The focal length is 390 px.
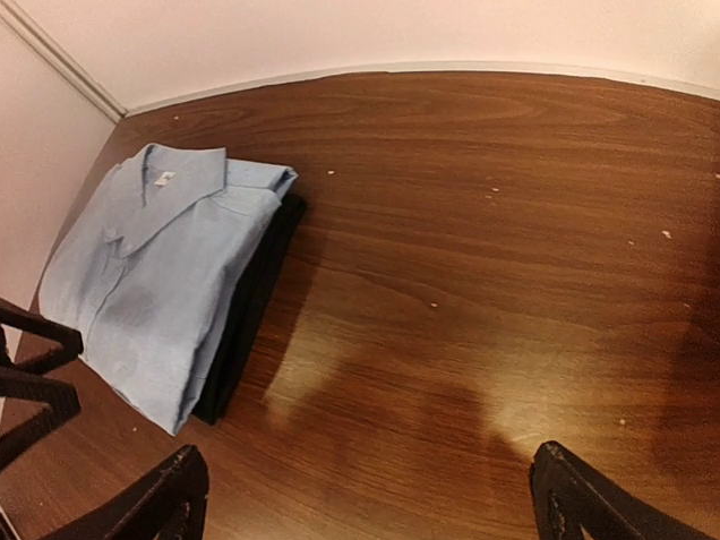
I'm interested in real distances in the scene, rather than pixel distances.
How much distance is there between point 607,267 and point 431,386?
5.68 inches

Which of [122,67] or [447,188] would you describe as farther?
[122,67]

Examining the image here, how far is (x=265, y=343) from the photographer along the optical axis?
0.288 m

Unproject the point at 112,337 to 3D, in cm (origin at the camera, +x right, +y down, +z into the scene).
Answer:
(-20.0, 5.5, 26.3)

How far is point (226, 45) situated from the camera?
422 mm

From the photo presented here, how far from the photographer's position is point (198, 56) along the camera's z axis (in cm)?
44.6

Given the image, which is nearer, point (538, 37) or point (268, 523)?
point (268, 523)

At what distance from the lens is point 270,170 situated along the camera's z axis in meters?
0.309

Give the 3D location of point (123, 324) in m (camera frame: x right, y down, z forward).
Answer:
(-0.187, 0.043, 0.263)

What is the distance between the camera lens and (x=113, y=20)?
39.1cm

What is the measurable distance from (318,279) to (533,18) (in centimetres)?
31.3

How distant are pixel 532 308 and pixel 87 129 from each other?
75.9cm

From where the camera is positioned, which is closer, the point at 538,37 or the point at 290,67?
the point at 538,37

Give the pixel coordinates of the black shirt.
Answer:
(248,306)

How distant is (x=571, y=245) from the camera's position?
23.9cm

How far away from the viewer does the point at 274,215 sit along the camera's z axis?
1.008 feet

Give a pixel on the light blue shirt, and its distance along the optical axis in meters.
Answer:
(150,271), 0.283 meters

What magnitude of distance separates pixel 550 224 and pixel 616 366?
10.9cm

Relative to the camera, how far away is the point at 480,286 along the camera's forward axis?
25.1 cm
